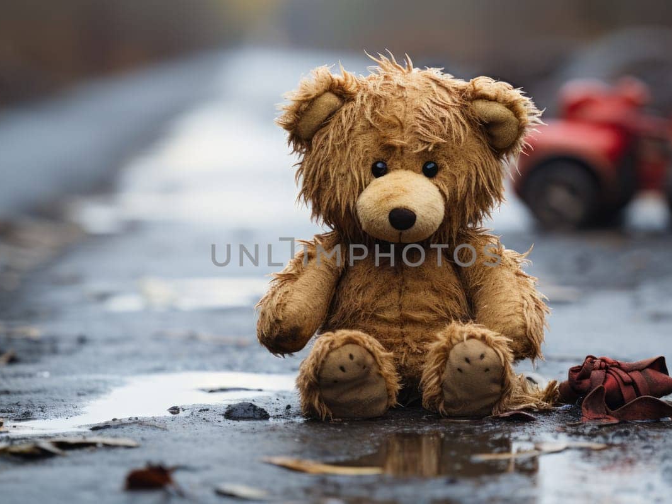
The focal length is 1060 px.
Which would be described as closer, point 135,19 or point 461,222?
point 461,222

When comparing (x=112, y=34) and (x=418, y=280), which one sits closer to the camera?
(x=418, y=280)

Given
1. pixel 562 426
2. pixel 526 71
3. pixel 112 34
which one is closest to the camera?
pixel 562 426

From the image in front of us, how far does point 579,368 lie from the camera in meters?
3.83

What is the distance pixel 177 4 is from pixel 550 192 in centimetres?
2240

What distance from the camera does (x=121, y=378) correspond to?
15.6ft

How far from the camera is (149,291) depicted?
752 centimetres

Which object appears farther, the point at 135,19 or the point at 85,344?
the point at 135,19

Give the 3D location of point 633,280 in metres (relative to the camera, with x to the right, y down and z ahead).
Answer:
(2.26, 0.22, 7.98)

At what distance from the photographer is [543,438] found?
3.32 m

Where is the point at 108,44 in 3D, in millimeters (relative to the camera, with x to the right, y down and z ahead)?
(-5475, -4998, 25519)

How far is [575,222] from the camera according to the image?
33.7ft

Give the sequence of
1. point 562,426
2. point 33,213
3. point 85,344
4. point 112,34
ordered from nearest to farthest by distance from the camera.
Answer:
point 562,426 < point 85,344 < point 33,213 < point 112,34

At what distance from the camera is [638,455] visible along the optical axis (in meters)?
3.12

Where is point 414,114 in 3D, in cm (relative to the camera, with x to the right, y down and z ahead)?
(28, -50, 381)

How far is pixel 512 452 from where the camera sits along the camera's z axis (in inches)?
125

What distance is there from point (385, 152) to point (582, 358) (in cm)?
200

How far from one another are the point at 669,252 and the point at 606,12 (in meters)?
18.2

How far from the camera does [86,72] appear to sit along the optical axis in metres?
24.2

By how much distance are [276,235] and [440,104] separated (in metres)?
6.75

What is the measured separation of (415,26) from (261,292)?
61.0ft

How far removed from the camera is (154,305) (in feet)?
23.3

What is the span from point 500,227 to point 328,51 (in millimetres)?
17369
